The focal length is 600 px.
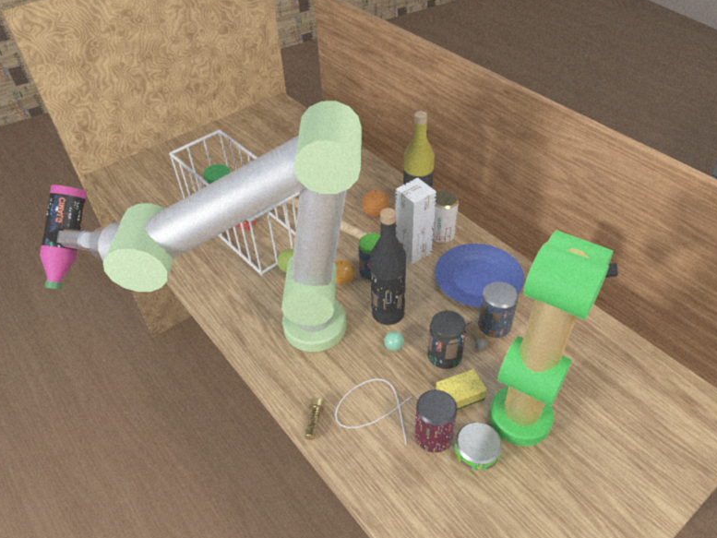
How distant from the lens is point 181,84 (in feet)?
6.009

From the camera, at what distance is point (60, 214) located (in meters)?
1.141

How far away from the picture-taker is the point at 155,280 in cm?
104.4

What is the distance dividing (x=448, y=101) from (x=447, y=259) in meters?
0.510

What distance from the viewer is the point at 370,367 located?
127.5cm

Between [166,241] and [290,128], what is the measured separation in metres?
0.999

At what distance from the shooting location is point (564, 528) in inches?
40.56

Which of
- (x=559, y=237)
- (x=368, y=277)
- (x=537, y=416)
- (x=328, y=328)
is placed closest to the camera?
(x=559, y=237)

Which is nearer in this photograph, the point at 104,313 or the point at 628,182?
the point at 628,182

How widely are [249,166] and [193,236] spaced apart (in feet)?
0.509

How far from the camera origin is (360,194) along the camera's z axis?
1.683m

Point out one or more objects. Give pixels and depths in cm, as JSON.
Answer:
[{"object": "jar", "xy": [446, 340], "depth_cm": 119.5}, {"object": "box", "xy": [415, 219], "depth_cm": 138.2}, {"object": "plate", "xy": [475, 271], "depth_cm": 145.3}]

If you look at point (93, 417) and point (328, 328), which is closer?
point (328, 328)

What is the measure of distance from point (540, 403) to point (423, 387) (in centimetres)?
25.1

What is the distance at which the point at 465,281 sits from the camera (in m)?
1.431

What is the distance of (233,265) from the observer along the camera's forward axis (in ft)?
4.938

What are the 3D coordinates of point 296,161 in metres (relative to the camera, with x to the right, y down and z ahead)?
(-0.099, -0.172, 0.958)

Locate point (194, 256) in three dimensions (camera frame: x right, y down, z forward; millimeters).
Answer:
(-421, -33, 1534)
